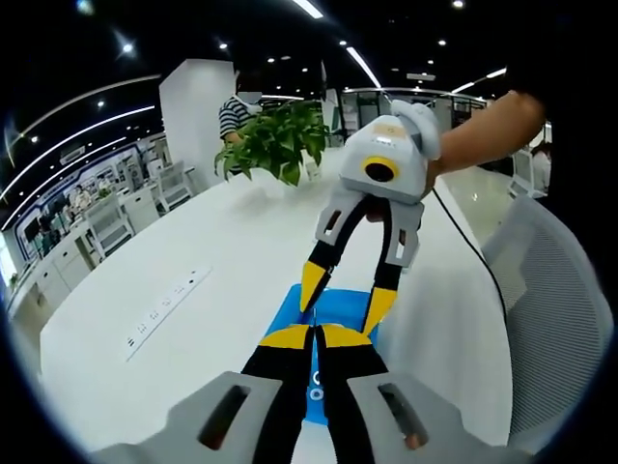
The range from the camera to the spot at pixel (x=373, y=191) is 17.8 cm.
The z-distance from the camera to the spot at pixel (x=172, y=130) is 248.8 cm.
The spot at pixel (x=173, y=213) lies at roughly 79.7 cm from the camera.
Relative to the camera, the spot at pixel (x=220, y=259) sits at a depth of 43.8 cm.
